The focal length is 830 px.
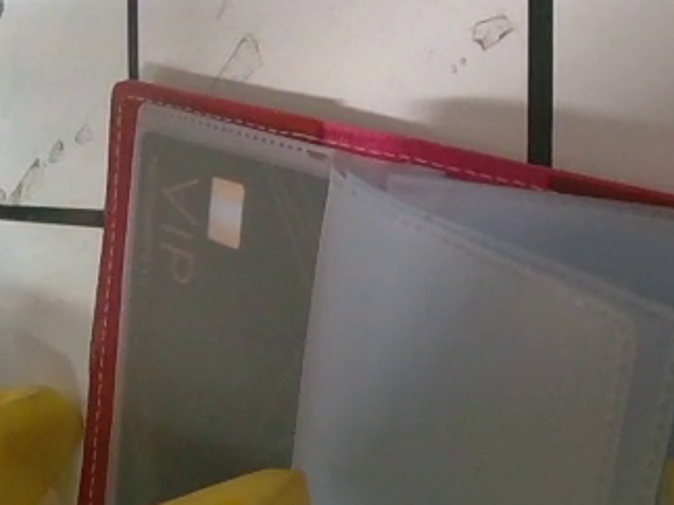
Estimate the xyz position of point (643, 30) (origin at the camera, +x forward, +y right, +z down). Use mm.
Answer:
(96, 38, -27)

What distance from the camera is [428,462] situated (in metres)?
0.107

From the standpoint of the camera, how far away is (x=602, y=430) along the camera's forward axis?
8.9 centimetres

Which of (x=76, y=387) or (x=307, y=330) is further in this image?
(x=76, y=387)

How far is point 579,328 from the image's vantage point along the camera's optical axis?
0.294 ft

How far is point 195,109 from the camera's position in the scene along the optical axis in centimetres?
15.4

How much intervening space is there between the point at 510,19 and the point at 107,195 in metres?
0.096

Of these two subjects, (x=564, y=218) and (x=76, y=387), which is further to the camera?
(x=76, y=387)

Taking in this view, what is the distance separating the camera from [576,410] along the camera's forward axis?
0.091 metres

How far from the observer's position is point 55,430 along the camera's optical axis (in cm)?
20.1

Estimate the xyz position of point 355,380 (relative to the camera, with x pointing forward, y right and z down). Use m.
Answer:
(0.116, 0.003, 0.018)

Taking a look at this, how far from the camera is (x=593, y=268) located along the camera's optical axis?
9.3 centimetres

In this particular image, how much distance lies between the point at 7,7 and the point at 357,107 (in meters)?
0.126

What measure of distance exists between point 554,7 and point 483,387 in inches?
1.98

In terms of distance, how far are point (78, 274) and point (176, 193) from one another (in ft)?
0.190

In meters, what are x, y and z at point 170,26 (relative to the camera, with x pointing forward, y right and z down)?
(0.167, -0.033, -0.045)

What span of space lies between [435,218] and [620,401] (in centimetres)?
3.3

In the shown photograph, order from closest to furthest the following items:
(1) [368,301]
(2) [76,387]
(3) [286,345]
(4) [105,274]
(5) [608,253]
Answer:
1. (5) [608,253]
2. (1) [368,301]
3. (3) [286,345]
4. (4) [105,274]
5. (2) [76,387]

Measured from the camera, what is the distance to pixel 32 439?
0.198 meters

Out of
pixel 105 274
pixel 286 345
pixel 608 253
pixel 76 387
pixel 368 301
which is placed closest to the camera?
pixel 608 253

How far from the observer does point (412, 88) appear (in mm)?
124

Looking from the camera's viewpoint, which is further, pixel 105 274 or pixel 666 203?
pixel 105 274

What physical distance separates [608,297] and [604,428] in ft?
0.048
